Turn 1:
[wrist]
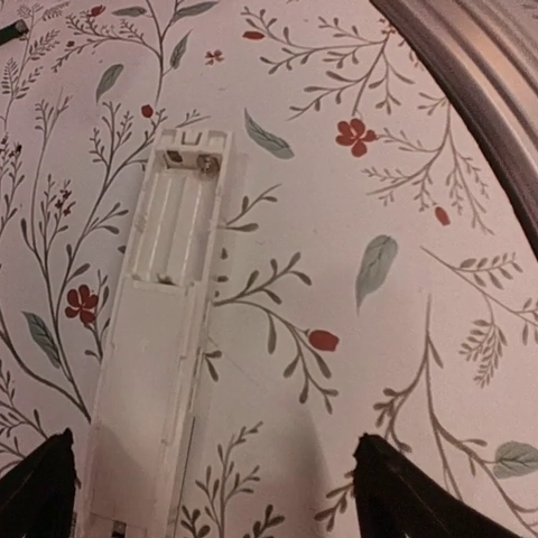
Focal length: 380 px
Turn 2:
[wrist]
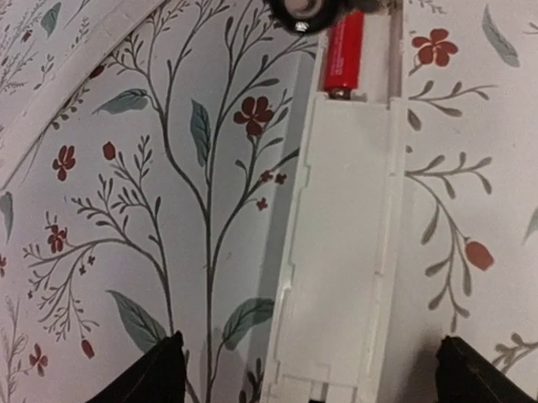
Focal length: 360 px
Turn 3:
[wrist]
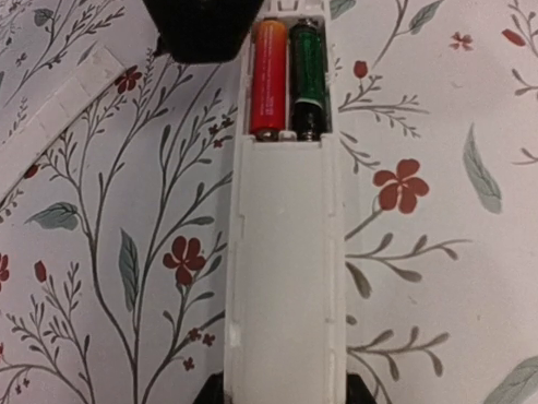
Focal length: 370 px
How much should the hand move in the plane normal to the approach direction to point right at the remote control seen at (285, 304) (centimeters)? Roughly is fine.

right 0 cm / up 3 cm

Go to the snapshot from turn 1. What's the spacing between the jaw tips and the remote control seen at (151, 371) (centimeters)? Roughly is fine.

~3 cm

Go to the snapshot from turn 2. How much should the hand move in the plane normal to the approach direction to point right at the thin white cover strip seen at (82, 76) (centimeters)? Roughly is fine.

left 12 cm / up 7 cm

